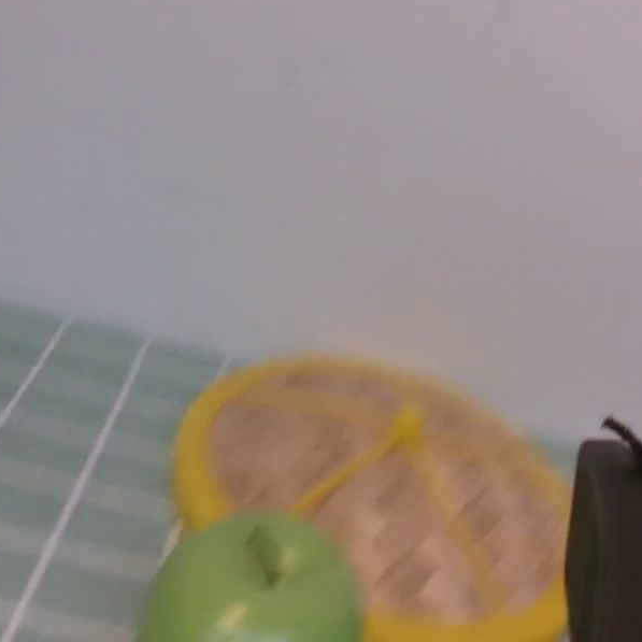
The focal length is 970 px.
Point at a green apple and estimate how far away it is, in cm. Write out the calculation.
Pixel: (239, 600)
Endpoints: (155, 577), (354, 577)
Size in pixels = 354 - 155 = 199 px
Real size ≈ 6.3 cm
Depth = focal length · real size / size in pixels = 970 · 6.3 / 199 = 30.7 cm
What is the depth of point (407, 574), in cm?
35.7
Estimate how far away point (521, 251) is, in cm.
50.9
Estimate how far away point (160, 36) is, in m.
0.469
